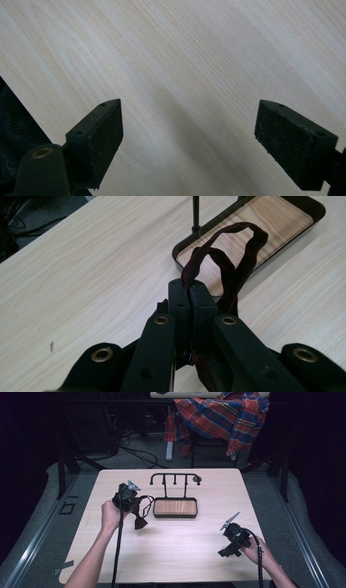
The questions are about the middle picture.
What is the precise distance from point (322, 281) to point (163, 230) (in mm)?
244

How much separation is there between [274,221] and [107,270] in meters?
0.270

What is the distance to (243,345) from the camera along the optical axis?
0.200ft

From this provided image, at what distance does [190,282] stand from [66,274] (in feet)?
0.918

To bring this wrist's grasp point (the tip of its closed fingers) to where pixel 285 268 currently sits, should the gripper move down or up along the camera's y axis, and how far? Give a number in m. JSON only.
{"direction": "up", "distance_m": 0.038}

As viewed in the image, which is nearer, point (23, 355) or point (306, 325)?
point (306, 325)

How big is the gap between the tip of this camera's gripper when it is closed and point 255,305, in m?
0.160

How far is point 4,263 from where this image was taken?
0.341m

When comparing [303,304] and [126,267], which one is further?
[126,267]

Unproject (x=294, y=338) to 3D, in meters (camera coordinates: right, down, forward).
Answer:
(0.148, 0.054, 0.215)

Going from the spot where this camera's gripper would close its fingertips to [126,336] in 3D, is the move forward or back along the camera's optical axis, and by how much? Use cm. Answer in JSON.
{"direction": "forward", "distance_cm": 13.8}

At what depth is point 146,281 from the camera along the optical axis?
0.901 feet

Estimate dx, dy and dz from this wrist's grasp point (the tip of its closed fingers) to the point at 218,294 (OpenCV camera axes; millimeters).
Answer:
(52, -2, 128)

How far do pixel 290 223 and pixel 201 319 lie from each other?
261 millimetres

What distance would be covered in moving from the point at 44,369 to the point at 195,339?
272 millimetres

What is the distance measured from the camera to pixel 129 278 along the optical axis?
0.282 meters

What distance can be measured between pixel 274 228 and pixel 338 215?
0.316ft

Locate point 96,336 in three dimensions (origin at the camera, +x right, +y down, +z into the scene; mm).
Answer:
(-112, 61, 258)

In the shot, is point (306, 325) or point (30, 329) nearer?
point (306, 325)

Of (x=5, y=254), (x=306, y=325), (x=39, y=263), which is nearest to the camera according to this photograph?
(x=306, y=325)

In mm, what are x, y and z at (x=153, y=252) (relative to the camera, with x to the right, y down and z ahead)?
(-32, -68, 291)

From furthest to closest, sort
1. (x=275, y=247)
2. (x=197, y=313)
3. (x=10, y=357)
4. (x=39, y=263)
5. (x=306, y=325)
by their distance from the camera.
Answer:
(x=39, y=263)
(x=10, y=357)
(x=275, y=247)
(x=306, y=325)
(x=197, y=313)

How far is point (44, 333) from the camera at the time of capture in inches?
10.75

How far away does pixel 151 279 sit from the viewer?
275 mm

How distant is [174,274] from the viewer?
0.271 meters

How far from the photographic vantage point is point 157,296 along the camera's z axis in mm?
263

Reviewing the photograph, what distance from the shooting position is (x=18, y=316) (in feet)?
0.960
